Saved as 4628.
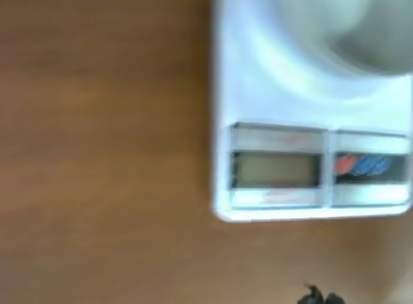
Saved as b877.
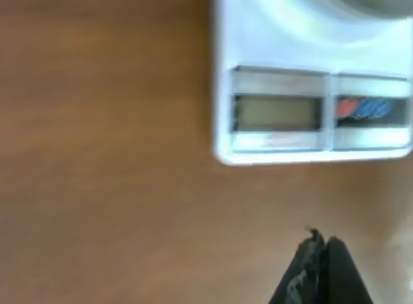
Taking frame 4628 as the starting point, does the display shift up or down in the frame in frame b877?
up

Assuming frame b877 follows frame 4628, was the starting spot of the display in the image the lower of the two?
yes

